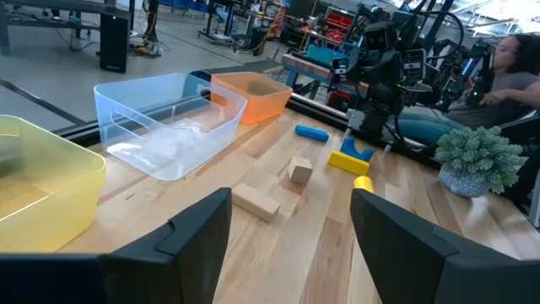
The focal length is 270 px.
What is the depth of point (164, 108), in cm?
47.7
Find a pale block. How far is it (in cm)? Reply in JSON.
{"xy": [259, 203], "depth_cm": 33.7}
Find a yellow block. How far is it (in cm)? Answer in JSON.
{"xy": [348, 163], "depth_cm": 52.3}
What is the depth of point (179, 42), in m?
4.471
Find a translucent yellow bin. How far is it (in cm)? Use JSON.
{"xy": [51, 170], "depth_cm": 26.4}
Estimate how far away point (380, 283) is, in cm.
8.6
